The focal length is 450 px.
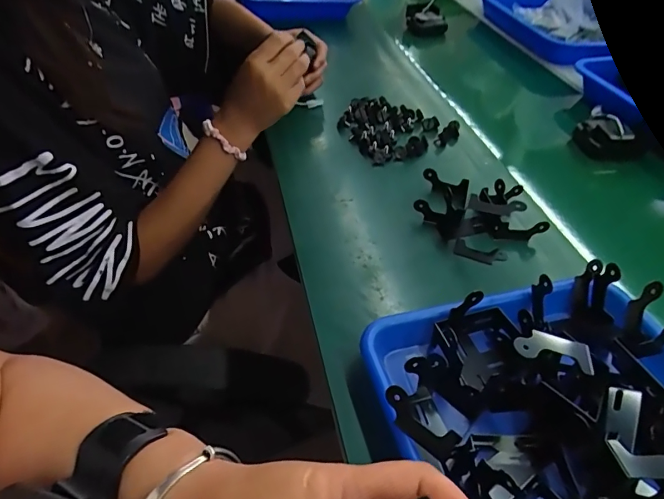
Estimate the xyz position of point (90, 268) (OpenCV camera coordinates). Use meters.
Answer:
(-0.300, 0.023, 0.555)

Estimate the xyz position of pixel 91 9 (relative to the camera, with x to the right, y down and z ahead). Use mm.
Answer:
(-351, -349, 651)

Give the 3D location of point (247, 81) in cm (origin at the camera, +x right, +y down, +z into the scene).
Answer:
(-9.9, -19.5, 51.9)

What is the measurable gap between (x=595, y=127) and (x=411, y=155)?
26.1 centimetres

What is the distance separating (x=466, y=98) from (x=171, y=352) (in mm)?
1158

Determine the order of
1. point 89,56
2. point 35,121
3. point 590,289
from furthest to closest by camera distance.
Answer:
point 89,56
point 35,121
point 590,289

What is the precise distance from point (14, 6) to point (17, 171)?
0.682ft

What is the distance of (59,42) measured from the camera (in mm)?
557

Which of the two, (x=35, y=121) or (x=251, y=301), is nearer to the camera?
(x=35, y=121)

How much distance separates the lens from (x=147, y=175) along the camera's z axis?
2.115 ft

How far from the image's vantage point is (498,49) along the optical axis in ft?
3.682

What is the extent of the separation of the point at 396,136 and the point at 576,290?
0.312 m

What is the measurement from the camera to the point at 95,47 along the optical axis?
0.591 metres

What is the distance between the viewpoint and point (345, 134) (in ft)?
2.036

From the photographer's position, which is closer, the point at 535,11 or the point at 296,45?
the point at 296,45

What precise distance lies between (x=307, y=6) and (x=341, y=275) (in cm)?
74.4

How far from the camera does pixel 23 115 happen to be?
1.678 feet

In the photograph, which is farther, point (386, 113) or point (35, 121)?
point (386, 113)

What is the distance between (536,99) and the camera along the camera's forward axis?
96.9 centimetres

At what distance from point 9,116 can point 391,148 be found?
447mm

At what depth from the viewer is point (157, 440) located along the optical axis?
0.782 ft

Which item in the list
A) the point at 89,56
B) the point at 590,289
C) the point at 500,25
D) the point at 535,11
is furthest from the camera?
the point at 500,25

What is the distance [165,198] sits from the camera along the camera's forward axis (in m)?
0.560
